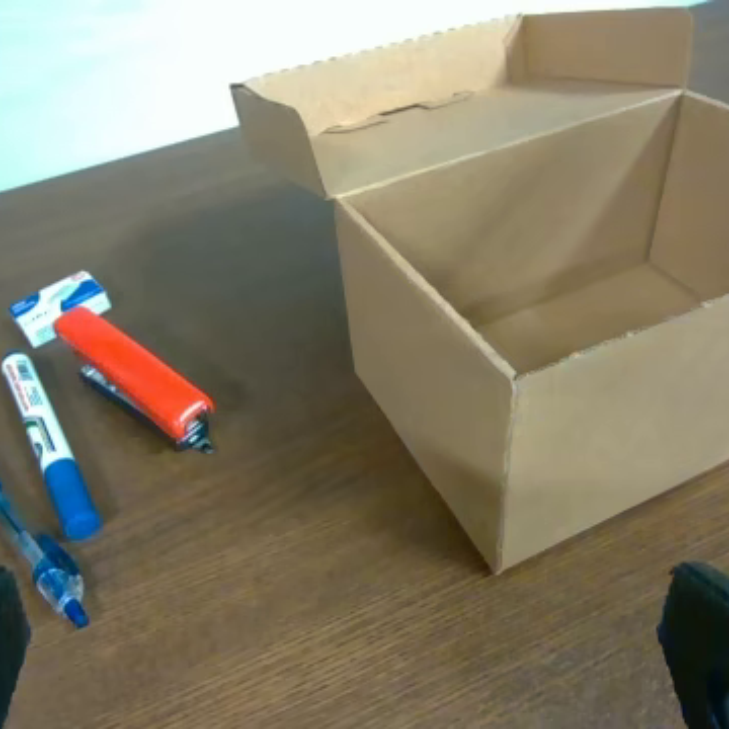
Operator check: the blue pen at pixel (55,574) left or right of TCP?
left

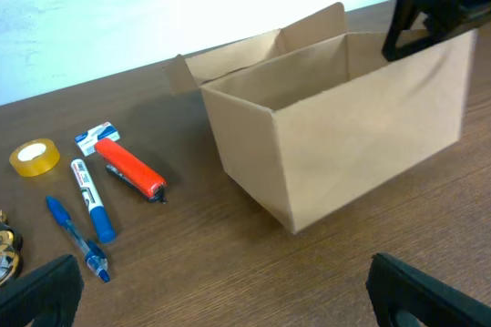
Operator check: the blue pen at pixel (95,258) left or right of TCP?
left

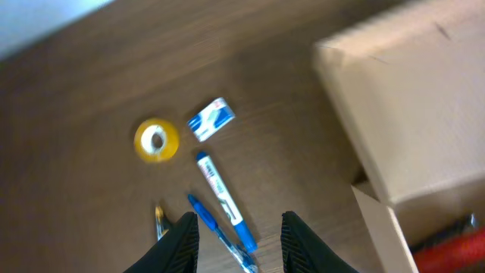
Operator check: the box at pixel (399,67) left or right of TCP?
right

